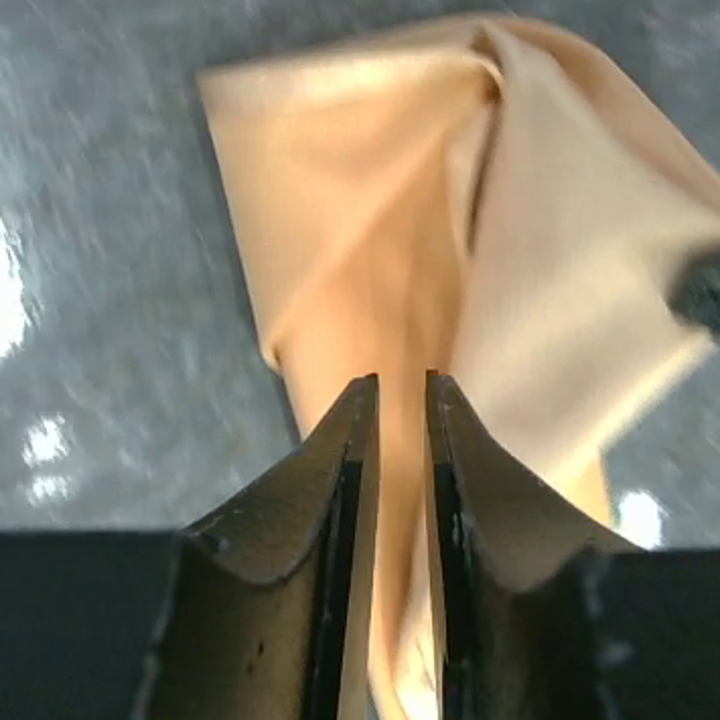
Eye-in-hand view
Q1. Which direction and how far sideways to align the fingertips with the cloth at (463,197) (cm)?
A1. From here, 1.5 centimeters right.

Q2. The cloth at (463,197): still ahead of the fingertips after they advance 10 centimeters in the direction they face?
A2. No

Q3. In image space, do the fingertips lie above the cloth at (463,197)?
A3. No.

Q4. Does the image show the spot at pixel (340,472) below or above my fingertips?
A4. The spot at pixel (340,472) appears below the fingertips in the image.

